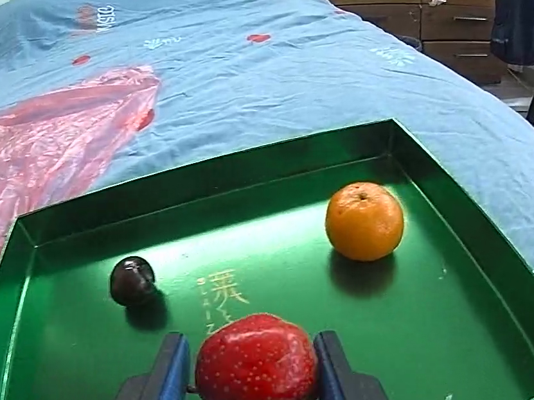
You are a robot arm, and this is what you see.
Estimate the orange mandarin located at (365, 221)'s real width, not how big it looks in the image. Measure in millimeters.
44mm
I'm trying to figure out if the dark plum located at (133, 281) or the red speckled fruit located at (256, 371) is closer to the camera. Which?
The red speckled fruit, it seems.
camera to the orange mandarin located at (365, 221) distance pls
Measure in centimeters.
20.0cm from the camera.
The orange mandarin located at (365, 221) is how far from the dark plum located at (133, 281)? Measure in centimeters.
The distance is about 12.9cm.
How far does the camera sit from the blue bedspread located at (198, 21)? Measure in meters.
0.764m or so.
